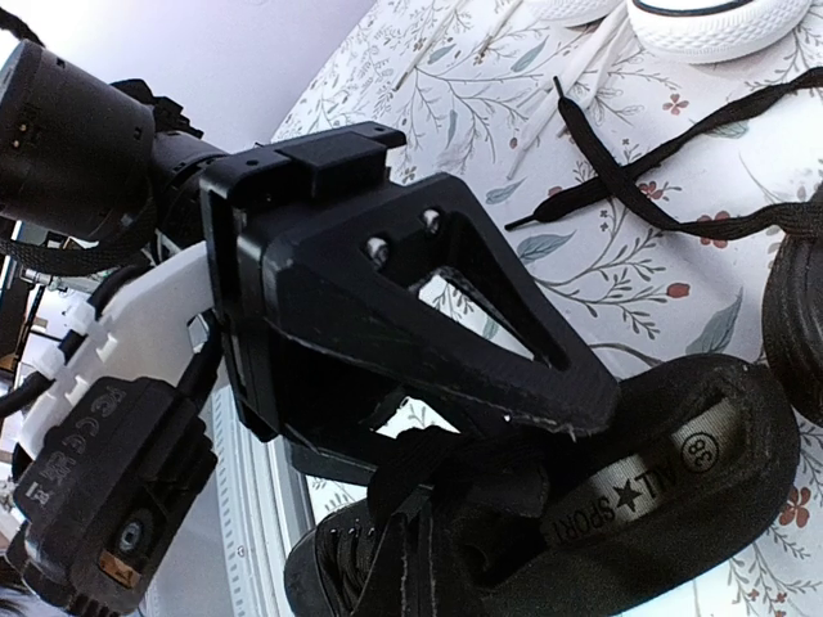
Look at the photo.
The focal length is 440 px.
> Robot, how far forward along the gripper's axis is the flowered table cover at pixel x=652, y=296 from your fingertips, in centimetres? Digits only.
7.8
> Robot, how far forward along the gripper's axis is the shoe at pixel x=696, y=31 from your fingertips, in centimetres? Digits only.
9.7
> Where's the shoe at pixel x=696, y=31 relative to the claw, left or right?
right
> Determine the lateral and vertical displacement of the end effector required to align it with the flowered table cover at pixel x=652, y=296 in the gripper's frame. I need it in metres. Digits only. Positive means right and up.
(0.092, 0.025)
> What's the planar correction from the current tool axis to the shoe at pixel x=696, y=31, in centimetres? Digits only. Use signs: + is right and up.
(11.1, 13.3)
